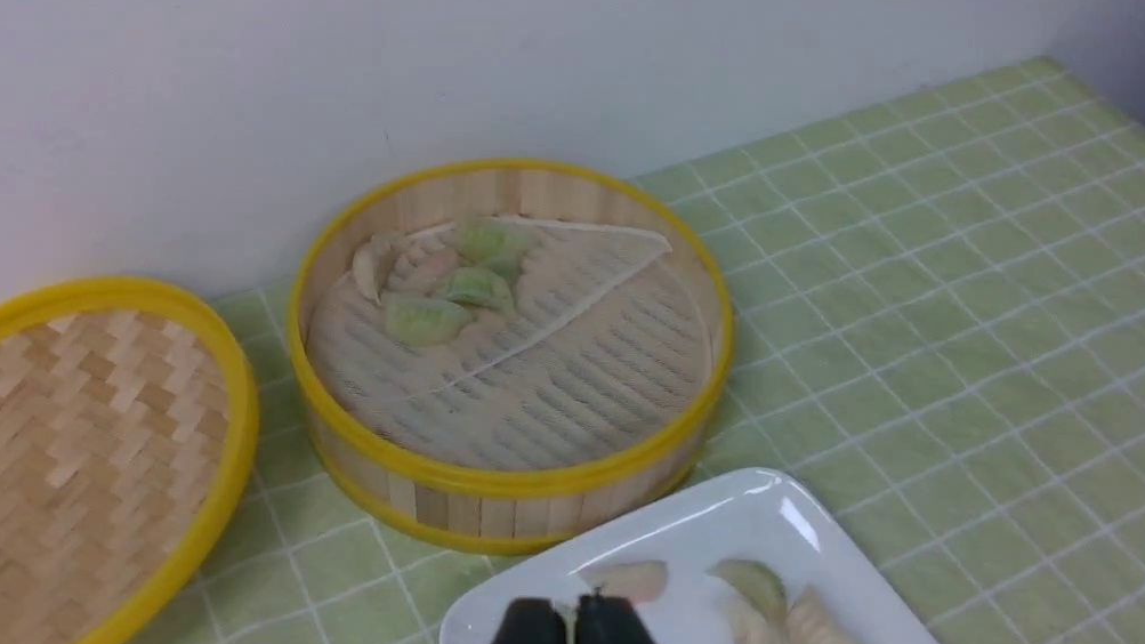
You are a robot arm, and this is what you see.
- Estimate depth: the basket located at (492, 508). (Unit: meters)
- Roughly 0.539 m.
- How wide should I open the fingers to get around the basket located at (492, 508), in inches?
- 10.0 in wide.
